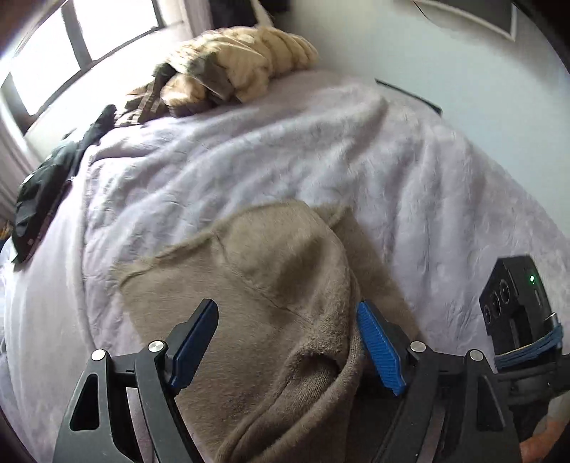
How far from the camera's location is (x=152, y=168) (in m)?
0.311

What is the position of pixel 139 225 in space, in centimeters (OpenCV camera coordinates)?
(-20.2, -2.1, 25.4)

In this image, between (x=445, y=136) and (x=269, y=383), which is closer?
(x=269, y=383)

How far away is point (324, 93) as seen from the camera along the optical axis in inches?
14.36

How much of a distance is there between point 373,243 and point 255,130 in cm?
24.2

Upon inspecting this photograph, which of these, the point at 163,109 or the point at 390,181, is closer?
the point at 390,181

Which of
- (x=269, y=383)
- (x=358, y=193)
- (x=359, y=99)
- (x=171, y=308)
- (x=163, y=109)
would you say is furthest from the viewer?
(x=163, y=109)

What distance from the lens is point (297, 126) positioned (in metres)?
0.291

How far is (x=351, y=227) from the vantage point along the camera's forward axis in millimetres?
209

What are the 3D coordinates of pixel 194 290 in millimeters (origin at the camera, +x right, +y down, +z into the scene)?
(-88, 47, 194)

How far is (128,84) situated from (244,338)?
973 mm

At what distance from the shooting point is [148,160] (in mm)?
316

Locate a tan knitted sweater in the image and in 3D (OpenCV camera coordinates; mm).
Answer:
[278,270], at (-7, 24, 179)

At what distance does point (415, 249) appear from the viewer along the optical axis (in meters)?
0.202

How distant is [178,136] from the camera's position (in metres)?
0.344

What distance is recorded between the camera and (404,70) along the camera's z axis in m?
0.582

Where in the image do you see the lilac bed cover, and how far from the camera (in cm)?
[285, 149], 27.8 cm

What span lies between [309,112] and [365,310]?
1.098 feet

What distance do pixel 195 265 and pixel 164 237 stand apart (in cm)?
7.4
